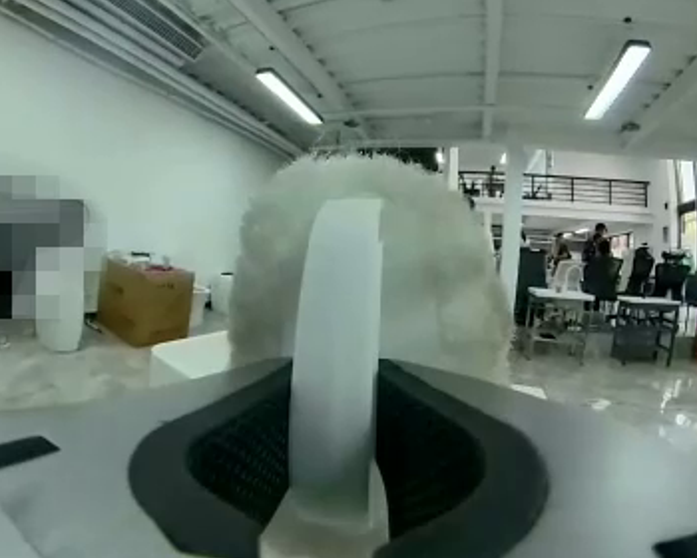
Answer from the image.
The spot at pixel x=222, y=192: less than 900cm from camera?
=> Yes
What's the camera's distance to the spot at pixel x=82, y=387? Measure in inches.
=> Approx. 61.2in
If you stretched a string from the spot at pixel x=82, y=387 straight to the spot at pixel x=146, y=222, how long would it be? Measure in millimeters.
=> Approx. 2023mm
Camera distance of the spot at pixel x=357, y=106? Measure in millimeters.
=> Approx. 3566mm
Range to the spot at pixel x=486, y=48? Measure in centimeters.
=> Approx. 187.2cm
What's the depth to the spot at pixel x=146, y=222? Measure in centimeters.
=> Approx. 295.9cm
